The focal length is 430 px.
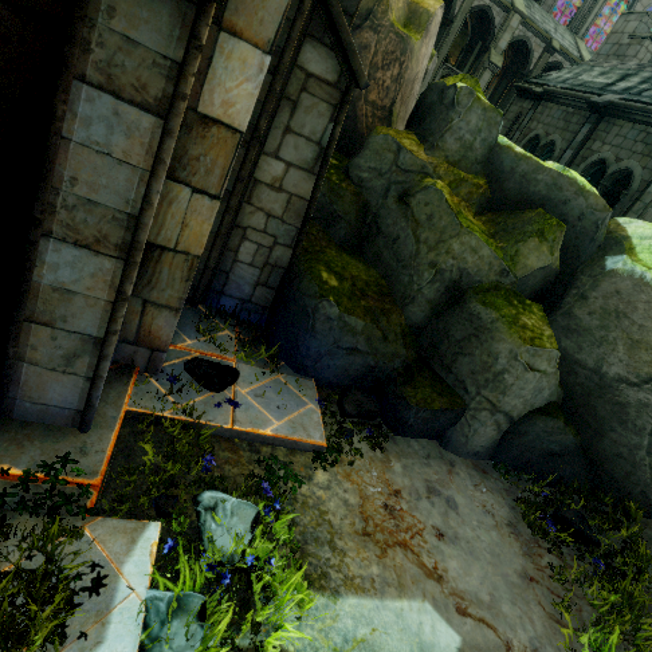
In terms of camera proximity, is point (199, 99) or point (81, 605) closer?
point (81, 605)

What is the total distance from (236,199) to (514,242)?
4.14 meters

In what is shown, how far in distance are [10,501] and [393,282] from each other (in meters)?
5.11

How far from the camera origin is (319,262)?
241 inches

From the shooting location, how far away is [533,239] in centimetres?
629

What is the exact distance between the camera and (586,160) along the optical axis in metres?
13.3

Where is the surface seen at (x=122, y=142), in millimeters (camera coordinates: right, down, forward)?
(-1356, -1236, 2986)

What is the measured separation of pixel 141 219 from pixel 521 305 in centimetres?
516

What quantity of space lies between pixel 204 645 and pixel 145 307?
297 cm

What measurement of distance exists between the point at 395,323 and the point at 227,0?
430 centimetres

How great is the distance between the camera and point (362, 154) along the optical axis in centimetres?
735

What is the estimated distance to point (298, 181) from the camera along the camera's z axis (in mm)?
5658

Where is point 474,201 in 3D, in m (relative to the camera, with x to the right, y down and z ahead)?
(2.44, -2.03, 6.83)

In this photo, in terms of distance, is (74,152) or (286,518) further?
(286,518)

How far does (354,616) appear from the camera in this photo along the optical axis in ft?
12.6

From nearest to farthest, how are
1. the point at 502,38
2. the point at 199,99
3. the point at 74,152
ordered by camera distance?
the point at 74,152, the point at 199,99, the point at 502,38

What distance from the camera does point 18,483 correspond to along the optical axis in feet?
10.9

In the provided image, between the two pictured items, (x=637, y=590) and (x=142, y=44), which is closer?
(x=142, y=44)

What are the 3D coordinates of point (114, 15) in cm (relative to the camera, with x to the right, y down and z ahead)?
(-126, -187, 266)

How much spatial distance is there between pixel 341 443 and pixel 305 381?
998mm

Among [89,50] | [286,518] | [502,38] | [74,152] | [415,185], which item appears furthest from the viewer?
[502,38]

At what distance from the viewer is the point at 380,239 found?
23.3 feet

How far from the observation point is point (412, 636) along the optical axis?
3896 millimetres
